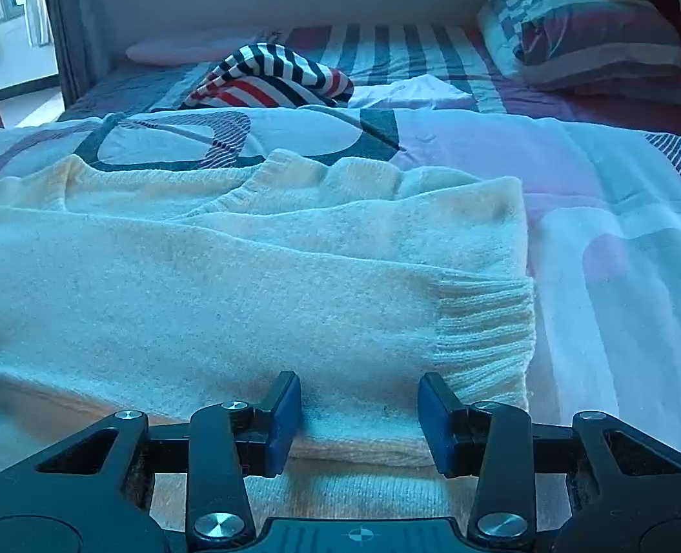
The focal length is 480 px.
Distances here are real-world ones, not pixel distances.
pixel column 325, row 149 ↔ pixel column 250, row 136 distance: 6 centimetres
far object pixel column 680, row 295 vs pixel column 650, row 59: Pixel column 650, row 59
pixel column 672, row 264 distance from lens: 21 centimetres
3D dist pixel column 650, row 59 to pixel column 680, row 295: 108 centimetres
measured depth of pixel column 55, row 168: 30 centimetres
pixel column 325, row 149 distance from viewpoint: 31 centimetres
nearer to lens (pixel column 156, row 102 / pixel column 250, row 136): Pixel column 250, row 136
